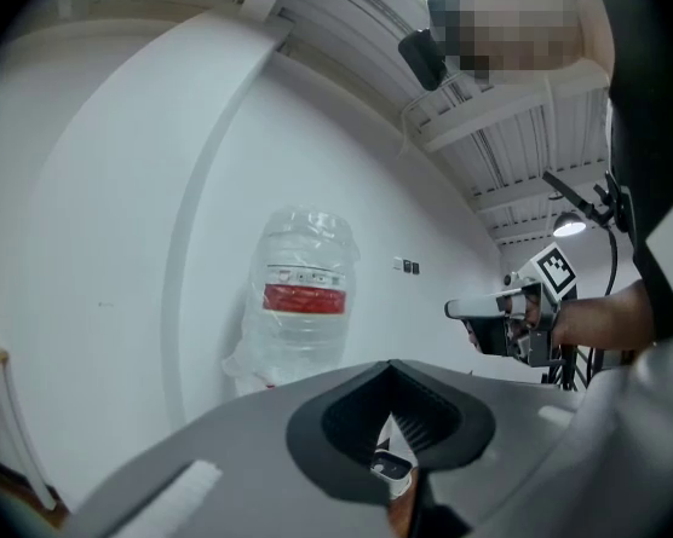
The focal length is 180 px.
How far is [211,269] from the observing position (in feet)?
2.061

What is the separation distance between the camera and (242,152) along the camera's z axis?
0.730m

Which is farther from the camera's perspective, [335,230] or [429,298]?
[429,298]

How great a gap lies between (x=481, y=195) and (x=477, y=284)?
1608 mm

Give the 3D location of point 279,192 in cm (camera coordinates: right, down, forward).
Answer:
(-27.8, -36.8, 82.5)

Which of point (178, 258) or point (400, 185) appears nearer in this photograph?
point (178, 258)

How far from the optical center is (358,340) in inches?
39.24

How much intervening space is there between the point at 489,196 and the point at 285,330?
12.228 ft

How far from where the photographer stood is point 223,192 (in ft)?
2.216

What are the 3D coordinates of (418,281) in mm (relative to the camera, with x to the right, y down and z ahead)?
(663, 98, 1400)

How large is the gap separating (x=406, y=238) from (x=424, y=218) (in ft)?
1.392

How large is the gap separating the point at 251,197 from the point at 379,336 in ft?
3.445

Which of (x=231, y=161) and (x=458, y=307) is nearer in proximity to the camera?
(x=458, y=307)

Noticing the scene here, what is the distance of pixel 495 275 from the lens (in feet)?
11.502

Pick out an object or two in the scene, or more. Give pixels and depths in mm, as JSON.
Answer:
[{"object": "bottle", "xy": [304, 305], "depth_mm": 384}]

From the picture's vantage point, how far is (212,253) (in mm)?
637

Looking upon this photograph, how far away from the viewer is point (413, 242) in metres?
1.416

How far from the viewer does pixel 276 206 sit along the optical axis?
81.0 cm
